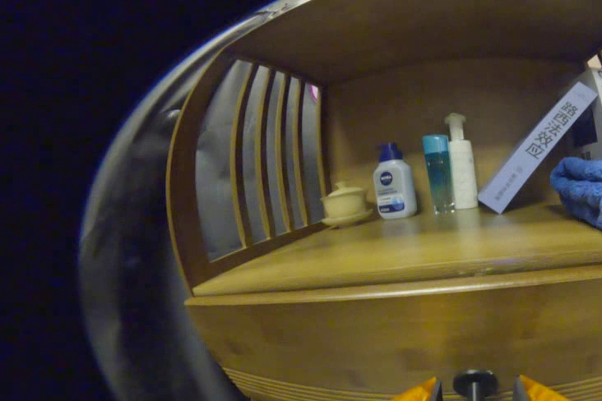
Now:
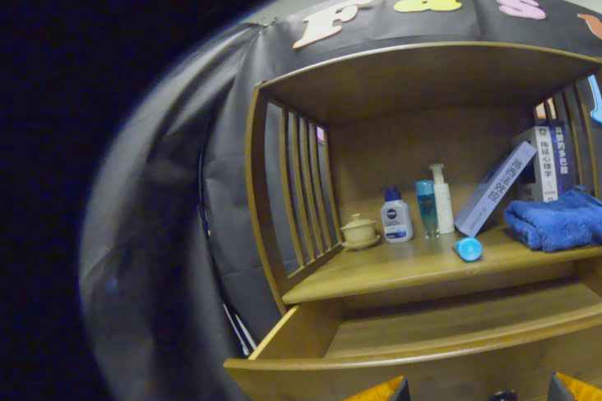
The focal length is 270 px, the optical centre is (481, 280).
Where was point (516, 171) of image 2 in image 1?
[569, 118]
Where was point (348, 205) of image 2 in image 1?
[341, 173]
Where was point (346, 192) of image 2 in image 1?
[340, 158]
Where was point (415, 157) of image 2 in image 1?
[430, 113]
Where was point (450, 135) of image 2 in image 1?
[477, 87]
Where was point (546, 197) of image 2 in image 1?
out of view
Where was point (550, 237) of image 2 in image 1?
out of view
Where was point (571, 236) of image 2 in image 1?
out of view
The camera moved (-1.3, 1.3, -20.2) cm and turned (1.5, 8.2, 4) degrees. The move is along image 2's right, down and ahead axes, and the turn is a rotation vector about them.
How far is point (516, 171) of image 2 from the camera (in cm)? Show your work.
Same point in image 1: (569, 118)
Lens distortion: too large to triangulate
Depth ≈ 49.0 cm
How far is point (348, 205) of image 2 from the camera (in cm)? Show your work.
Same point in image 1: (341, 173)
Lens distortion: too large to triangulate
Depth ≈ 59.9 cm
